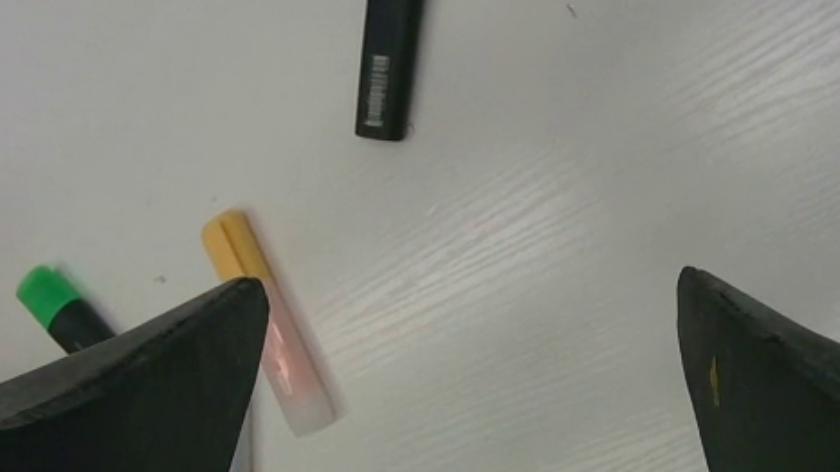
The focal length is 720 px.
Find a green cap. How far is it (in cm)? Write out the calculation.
Pixel: (44, 290)
Opposite edges: (29, 309), (64, 276)
Size in pixels = sqrt((64 - 29)**2 + (309 - 276)**2) = 48 px
Actual size ~ 2.6 cm
Depth = focal length * actual size / size in pixels = 720 * 2.6 / 48 = 39.0 cm
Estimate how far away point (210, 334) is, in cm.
12.1
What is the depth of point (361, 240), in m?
0.34
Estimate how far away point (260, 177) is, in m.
0.36
